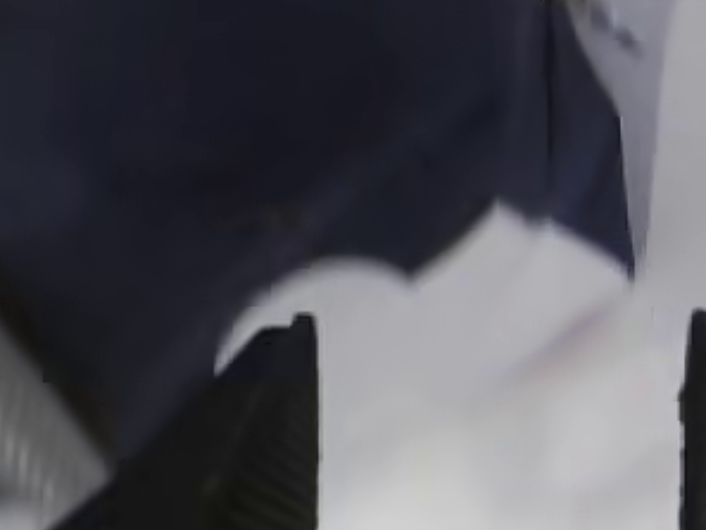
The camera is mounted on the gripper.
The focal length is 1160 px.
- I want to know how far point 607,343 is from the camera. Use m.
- ~0.327 m
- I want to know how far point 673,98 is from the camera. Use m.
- ~0.332 m
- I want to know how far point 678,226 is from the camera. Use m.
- ~0.325 m
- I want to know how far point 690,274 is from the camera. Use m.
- ~0.322 m
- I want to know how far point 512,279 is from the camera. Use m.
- ~0.342 m
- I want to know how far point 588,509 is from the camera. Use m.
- ~0.321 m
